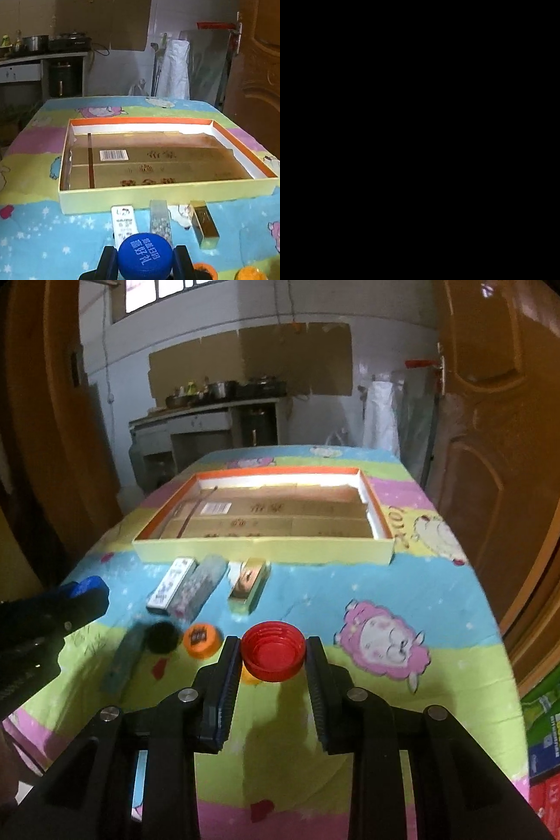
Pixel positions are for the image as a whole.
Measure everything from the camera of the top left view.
1. camera to the gold bar-shaped box at (206, 227) distance pls
Report lengths in mm. Answer in JSON.
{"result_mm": 220}
2. camera to the white packet at (124, 223) distance pls
Report lengths in mm. Answer in JSON.
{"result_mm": 228}
3. camera to the surface at (50, 155) distance pls
Report lengths in mm. Answer in JSON.
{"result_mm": 368}
4. camera to the blue bottle cap at (145, 259) distance pls
Report lengths in mm. Answer in JSON.
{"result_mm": 102}
5. camera to the shallow open box at (168, 197) distance pls
Report lengths in mm. Answer in JSON.
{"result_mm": 261}
6. camera to the cartoon sheep cloth at (28, 269) distance pls
Report lengths in mm. Answer in JSON.
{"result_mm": 171}
7. So how far away from us is the surface at (176, 115) in this picture, in mm? Answer in JSON.
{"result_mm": 605}
